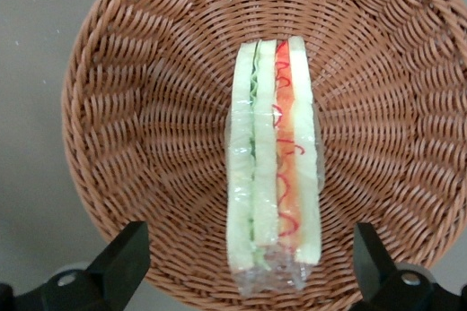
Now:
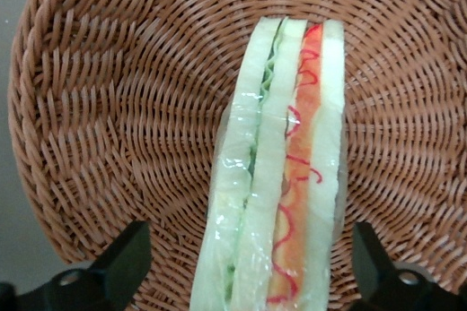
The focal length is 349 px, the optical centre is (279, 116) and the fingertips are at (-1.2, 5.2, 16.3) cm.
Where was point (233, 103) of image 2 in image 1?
[232, 110]
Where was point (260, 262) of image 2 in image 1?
[270, 211]
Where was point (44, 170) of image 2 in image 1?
[97, 189]
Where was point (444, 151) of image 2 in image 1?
[402, 119]
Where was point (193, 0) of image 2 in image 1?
[187, 39]
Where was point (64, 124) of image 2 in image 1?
[106, 151]
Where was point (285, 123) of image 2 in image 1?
[271, 117]
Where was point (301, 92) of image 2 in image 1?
[279, 93]
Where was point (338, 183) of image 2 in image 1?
[316, 152]
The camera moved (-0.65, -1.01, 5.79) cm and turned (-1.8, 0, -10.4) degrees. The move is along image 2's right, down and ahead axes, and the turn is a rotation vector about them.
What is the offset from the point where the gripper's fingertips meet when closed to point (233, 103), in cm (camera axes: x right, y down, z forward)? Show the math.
In image 1: (232, 110)
Lens distortion: small, but there's too little parallax to triangulate reliably
Depth by eye ≈ 15.8 cm
Right of the camera = (x − centre x) × depth ÷ focal length = (233 − 279) × 15.8 ÷ 349 = -2.1 cm
Down from the camera = (y − centre y) × depth ÷ focal length = (103 − 116) × 15.8 ÷ 349 = -0.6 cm
From the fingertips = (right, down, depth) − fingertips = (-2.1, -0.6, 15.8) − (-1.2, 5.2, 16.3) = (-0.9, -5.8, -0.5) cm
Between the fingers? no
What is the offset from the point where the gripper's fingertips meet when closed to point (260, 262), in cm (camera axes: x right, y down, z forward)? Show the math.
In image 1: (270, 211)
Lens distortion: small
Corrected for the turn = (270, 211) rotated by (1.8, 0, 10.4) degrees = (254, 196)
Disparity in y = 196 − 262 = -66 px
Pixels from centre = 196 − 116 = 80 px
Depth = (focal length × move down − pixels from centre × move ahead) ÷ disparity = (349 × (-1.01) − 80 × 5.79) ÷ (-66) = (-352.49 − 463.2) ÷ (-66) = -815.69 ÷ (-66) = 12.4 cm
Right of the camera = (x − centre x) × depth ÷ focal length = (260 − 279) × 12.4 ÷ 349 = -0.7 cm
Down from the camera = (y − centre y) × depth ÷ focal length = (262 − 116) × 12.4 ÷ 349 = 5.2 cm
From the fingertips = (right, down, depth) − fingertips = (-0.7, 5.2, 12.4) − (-1.2, 5.2, 16.3) = (0.5, 0.0, -3.9) cm
Between the fingers? maybe
